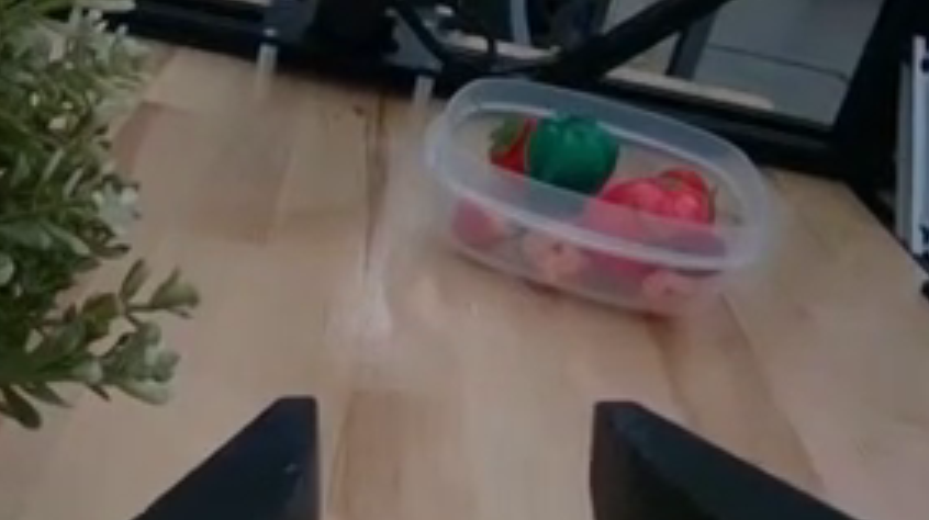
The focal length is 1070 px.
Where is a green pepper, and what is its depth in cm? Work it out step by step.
Position in the image: (574, 149)
Endpoints: (529, 138), (613, 166)
Apparent size = sqrt((613 - 529)**2 + (166 - 138)**2) = 89 px
Real size ~ 4.6 cm
Distance = focal length * real size / apparent size = 1070 * 4.6 / 89 = 55.3 cm
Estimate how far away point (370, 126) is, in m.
0.646
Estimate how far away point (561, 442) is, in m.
0.398
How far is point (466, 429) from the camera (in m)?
0.394
